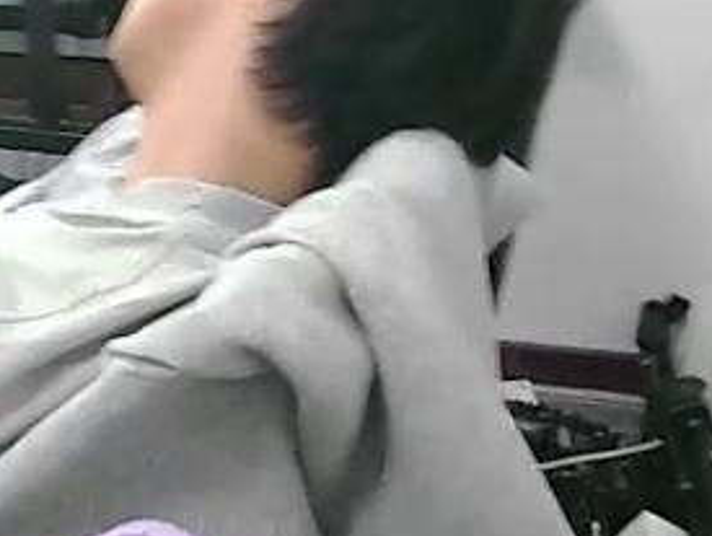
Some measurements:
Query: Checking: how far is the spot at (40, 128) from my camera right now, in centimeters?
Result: Its depth is about 159.9 cm.
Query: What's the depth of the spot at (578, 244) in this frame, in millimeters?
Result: It's about 1867 mm away.
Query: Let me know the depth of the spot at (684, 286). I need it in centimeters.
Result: Somewhere near 162.6 cm.
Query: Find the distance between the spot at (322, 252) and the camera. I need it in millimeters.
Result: 512 mm from the camera.
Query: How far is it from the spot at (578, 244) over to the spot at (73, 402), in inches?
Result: Best guess: 57.2 in.
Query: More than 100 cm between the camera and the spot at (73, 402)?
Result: No.
